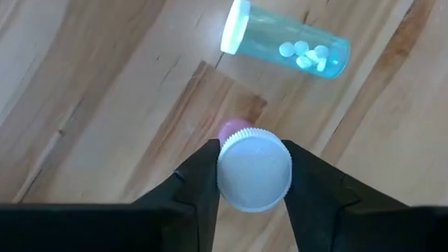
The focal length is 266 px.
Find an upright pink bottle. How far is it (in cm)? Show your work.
Pixel: (252, 171)
Edge pixels: (254, 128), (254, 212)
Apparent size = 212 − 128 = 84 px
Physical size ≈ 2.8 cm
Depth = focal length × physical size / apparent size = 266 × 2.8 / 84 = 8.9 cm
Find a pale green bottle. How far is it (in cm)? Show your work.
Pixel: (287, 37)
Edge pixels: (279, 64), (294, 20)
Apparent size = √((294 − 279)² + (64 − 20)²) = 46 px
Physical size ≈ 2.6 cm
Depth = focal length × physical size / apparent size = 266 × 2.6 / 46 = 15.0 cm
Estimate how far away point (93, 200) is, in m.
0.145
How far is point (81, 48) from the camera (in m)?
0.139
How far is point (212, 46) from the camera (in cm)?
14.9
